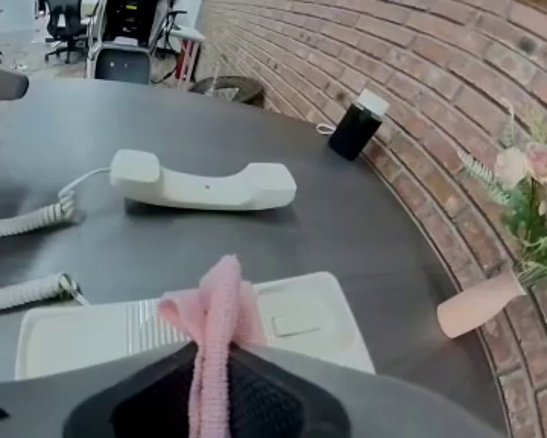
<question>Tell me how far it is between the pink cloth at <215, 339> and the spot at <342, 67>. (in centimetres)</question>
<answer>85</answer>
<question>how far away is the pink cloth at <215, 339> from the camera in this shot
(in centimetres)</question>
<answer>9</answer>
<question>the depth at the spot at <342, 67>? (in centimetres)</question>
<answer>69</answer>
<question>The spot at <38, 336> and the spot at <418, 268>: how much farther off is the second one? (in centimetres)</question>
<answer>31</answer>
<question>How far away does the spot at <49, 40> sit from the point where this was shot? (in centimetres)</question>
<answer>197</answer>
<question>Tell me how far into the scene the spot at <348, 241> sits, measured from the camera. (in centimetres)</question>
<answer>33</answer>
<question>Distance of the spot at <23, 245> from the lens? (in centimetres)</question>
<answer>12</answer>
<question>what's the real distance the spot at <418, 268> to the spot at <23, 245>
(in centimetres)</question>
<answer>53</answer>
